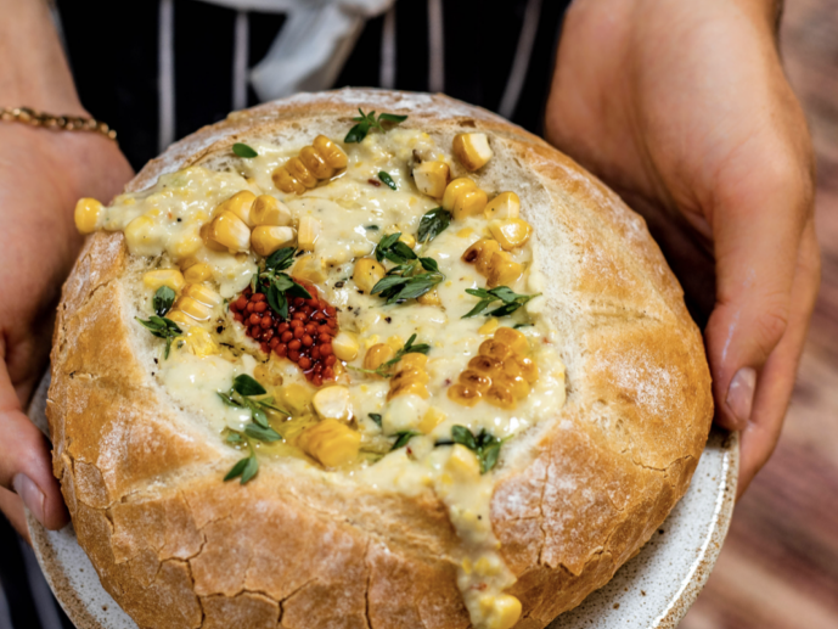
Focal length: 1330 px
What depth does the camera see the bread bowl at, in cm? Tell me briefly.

The range from the camera to the bread bowl is 38.3 cm.

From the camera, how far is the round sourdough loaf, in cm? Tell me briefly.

The round sourdough loaf sits 38.2 cm from the camera.

